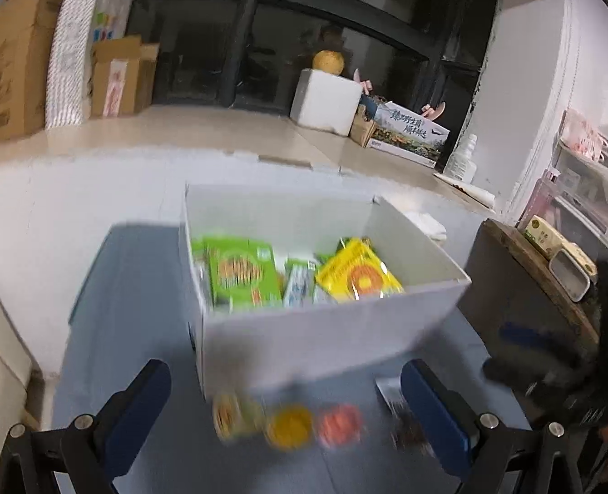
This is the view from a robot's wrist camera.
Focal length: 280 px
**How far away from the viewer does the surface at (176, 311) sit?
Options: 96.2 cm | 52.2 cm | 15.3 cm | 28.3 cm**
28.3 cm

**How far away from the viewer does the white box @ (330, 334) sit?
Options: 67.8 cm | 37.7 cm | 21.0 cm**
21.0 cm

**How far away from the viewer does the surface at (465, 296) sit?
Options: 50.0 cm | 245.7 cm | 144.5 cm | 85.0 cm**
85.0 cm

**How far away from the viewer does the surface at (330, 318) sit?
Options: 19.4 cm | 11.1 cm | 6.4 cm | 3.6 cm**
19.4 cm

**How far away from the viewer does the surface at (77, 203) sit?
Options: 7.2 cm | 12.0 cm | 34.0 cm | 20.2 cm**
34.0 cm

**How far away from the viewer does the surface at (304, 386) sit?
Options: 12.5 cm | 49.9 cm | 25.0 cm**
25.0 cm

